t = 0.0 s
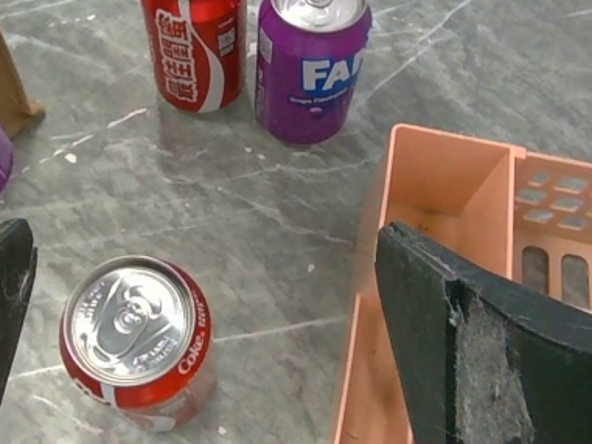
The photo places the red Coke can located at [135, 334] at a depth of 24.6 cm.
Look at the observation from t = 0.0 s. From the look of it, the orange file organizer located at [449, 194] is 38.3 cm from the camera.
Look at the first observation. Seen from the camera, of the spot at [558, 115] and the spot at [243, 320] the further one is the spot at [558, 115].
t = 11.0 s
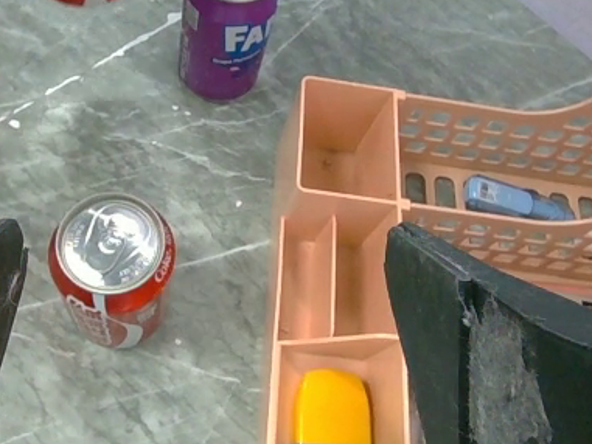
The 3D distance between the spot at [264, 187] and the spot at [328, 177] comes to 5.0 cm.
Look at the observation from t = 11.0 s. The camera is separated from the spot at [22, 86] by 44.4 cm.
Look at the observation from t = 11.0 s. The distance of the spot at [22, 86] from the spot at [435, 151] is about 32.1 cm.
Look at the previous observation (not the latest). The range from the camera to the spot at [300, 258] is 39.0 cm.
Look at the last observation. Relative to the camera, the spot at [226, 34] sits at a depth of 39.5 cm.
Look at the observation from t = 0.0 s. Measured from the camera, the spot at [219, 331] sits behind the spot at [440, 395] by 25.2 cm.
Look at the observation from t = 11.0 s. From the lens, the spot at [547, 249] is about 42.6 cm away.
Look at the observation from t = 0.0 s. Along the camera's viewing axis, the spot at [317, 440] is 34.8 cm out.
